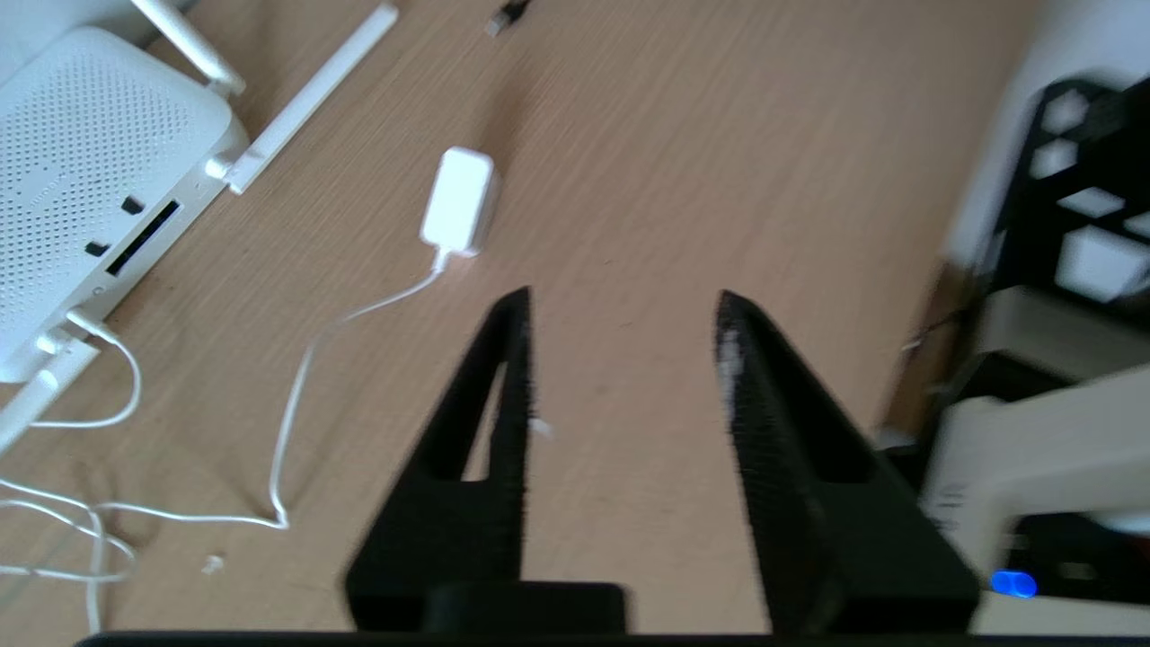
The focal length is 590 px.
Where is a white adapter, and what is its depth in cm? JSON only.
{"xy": [461, 203], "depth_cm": 36.2}
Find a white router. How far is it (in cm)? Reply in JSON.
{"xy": [126, 149], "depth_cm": 38.0}
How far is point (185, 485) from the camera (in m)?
0.35
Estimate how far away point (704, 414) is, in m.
0.39
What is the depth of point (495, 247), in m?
0.42
